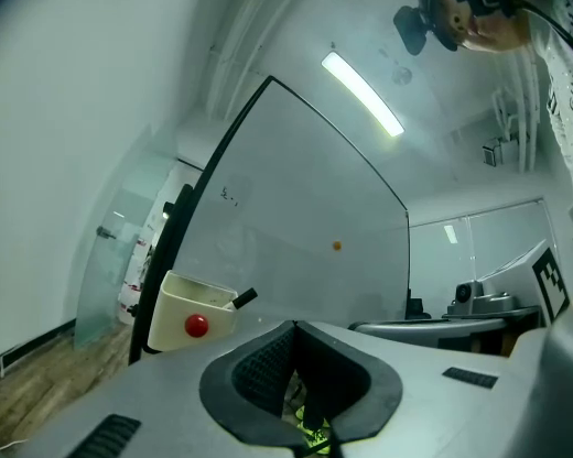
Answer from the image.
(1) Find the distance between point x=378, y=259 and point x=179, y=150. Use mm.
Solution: about 2819 millimetres
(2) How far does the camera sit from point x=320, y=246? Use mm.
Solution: about 531 millimetres
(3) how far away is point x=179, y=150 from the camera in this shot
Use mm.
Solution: about 2150 millimetres
